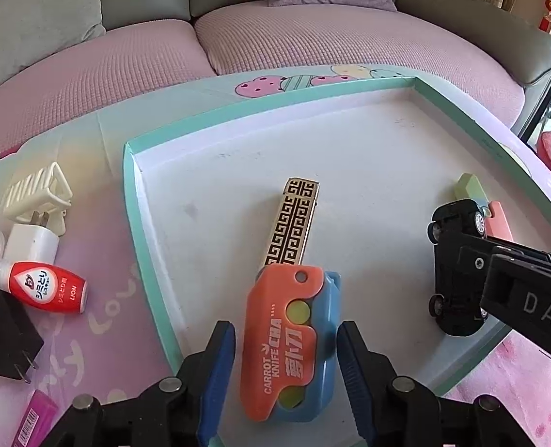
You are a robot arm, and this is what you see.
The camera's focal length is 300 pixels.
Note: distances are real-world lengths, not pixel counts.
- What is the direct line distance between point <77, 408> and point <512, 204>?
- Close to 310 mm.
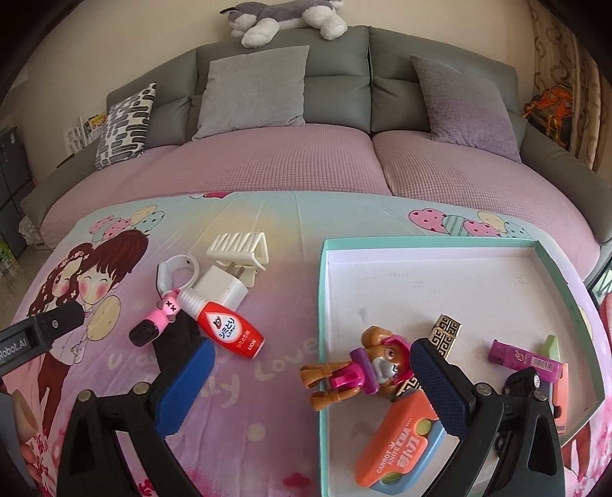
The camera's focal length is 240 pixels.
- What is the direct line distance between point <239, 423> and point <180, 374>?
- Close to 95 mm.
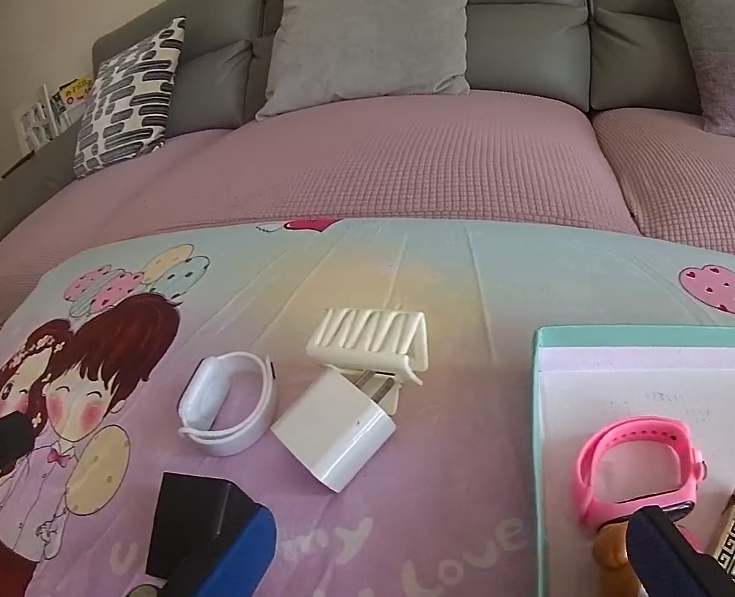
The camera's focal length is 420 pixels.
- What is the direct line distance between point <333, 197> and point <592, 465>?
- Close to 364 mm.
